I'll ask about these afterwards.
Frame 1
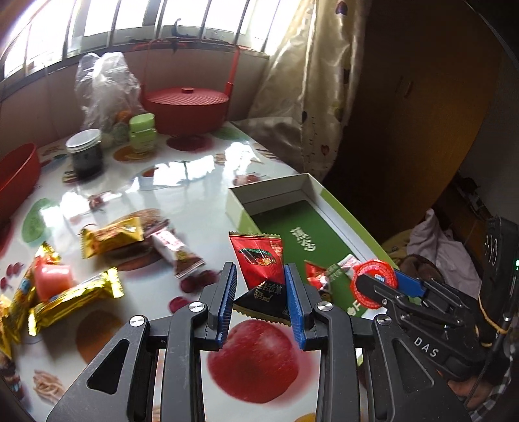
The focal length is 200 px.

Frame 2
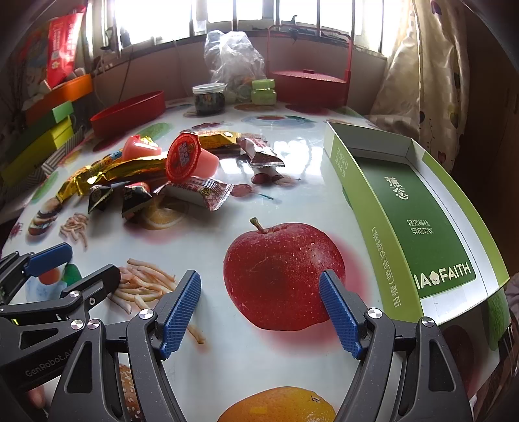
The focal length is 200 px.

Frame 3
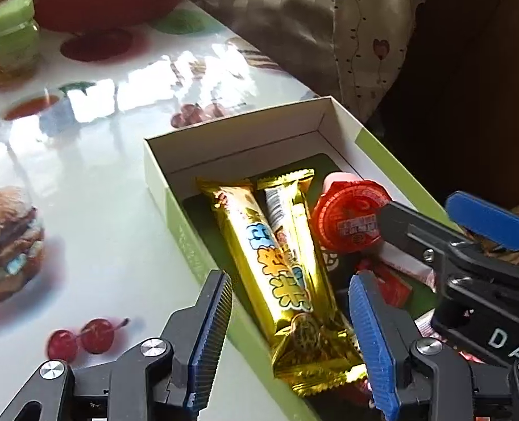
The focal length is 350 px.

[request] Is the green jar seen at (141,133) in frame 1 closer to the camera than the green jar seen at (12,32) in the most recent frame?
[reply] no
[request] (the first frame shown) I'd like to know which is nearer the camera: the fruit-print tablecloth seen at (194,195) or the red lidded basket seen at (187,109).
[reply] the fruit-print tablecloth
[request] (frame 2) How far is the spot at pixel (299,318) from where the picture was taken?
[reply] approx. 10.5 centimetres
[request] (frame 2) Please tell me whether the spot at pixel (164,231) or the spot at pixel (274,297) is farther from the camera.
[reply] the spot at pixel (164,231)
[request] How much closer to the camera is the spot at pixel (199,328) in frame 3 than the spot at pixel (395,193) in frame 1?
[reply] 68.9 centimetres
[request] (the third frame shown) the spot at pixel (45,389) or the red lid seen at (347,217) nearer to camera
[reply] the spot at pixel (45,389)
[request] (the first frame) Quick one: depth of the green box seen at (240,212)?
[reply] approx. 22.8 centimetres
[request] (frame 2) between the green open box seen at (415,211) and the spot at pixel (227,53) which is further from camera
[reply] the spot at pixel (227,53)
